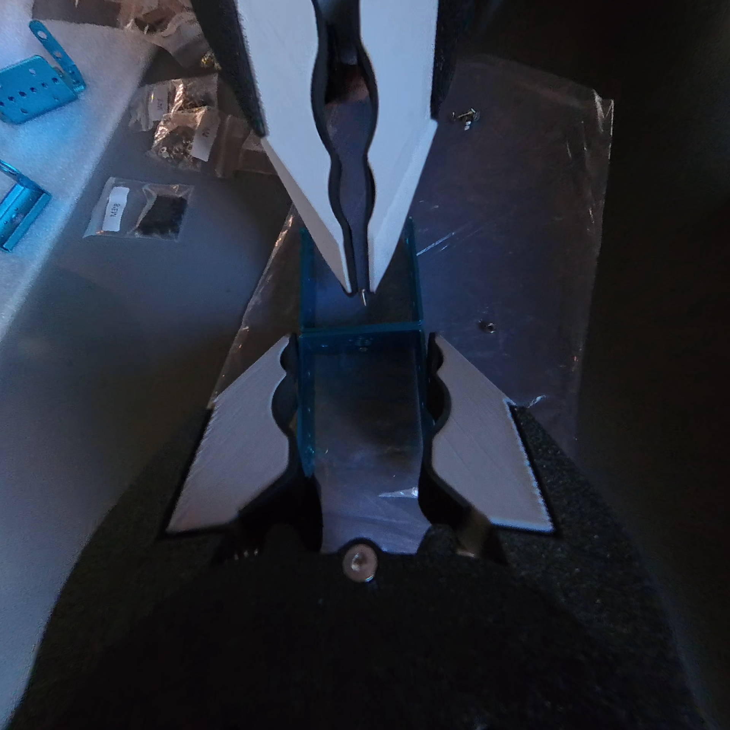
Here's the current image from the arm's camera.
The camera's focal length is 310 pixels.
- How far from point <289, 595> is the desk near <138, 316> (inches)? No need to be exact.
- Roughly 7 inches
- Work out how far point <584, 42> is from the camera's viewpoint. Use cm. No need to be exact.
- Roughly 21 centimeters
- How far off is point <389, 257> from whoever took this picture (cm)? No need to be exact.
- Roughly 13 centimeters
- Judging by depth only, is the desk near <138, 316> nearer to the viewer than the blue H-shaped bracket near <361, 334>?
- No
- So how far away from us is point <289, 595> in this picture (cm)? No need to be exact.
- Roughly 5 centimeters
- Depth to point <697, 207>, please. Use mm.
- Roughly 174 millimeters
